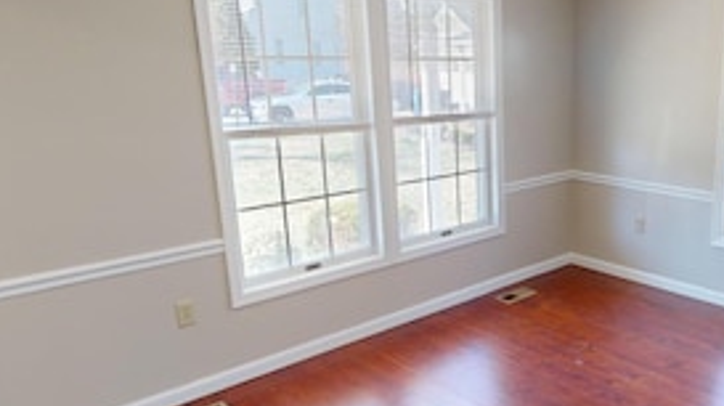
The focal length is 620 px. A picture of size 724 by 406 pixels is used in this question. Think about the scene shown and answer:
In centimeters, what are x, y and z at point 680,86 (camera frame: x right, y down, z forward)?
(202, -75, 356)

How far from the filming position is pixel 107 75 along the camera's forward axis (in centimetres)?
284

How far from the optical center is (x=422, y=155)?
386cm

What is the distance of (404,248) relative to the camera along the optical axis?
12.4 ft

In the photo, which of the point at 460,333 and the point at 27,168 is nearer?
the point at 27,168

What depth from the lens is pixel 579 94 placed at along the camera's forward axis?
168 inches

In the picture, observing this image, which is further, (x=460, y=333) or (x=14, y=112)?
(x=460, y=333)

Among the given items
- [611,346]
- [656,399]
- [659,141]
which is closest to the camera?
[656,399]

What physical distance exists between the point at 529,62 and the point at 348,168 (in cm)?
146

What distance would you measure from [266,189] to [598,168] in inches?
91.5

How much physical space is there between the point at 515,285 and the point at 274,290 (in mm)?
1754

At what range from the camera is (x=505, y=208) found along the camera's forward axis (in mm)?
4139

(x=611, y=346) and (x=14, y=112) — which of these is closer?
(x=14, y=112)

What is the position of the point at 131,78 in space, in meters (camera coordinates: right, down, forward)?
(-0.84, -0.50, 2.89)

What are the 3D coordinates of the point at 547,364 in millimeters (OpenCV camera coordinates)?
(987, 847, 3098)

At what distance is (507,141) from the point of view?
13.3 feet

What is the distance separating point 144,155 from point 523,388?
1.96m

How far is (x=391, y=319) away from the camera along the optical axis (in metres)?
3.79

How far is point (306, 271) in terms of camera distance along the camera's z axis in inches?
138

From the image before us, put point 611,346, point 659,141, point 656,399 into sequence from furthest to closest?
1. point 659,141
2. point 611,346
3. point 656,399

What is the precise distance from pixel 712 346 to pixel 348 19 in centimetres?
263

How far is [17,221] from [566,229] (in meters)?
3.29

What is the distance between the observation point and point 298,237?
349 cm
